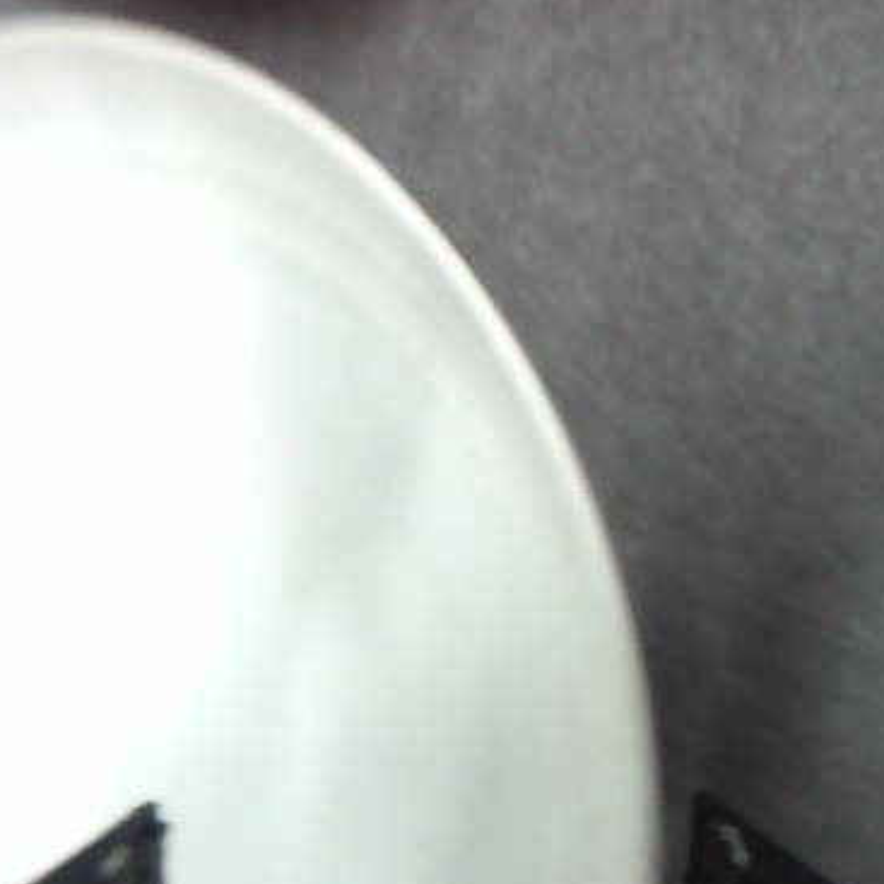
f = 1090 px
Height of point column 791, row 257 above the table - 0.0 centimetres.
